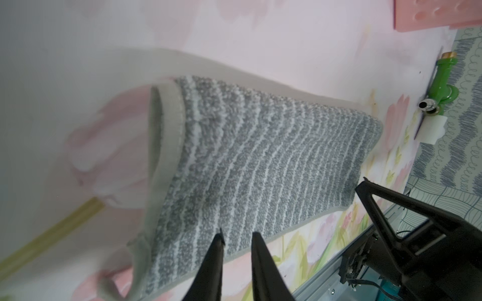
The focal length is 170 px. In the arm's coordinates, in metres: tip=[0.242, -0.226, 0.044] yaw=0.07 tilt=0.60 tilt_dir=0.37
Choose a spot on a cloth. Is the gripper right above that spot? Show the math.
Cloth: at (260, 156)
Going straight down, the gripper lands at: (217, 214)
Error right in the picture ~ 0.033 m
Error up in the picture ~ 0.035 m
Picture right, in the arm's axes = (cos(yaw), sin(yaw)) = (cos(0.07), sin(0.07)) = (0.998, 0.070)
Picture up, in the arm's axes = (-sin(yaw), cos(yaw)) = (-0.070, 0.998)
Move = error right * picture right + error up * picture up = 0.033 * (0.998, 0.070) + 0.035 * (-0.070, 0.998) = (0.030, 0.037) m
Goal = tip + move = (0.242, -0.226) + (0.030, 0.037) = (0.272, -0.189) m
Length of the move = sqrt(0.030**2 + 0.037**2) = 0.048 m
Lined up (within 0.02 m)? 0.048 >= 0.02, so no
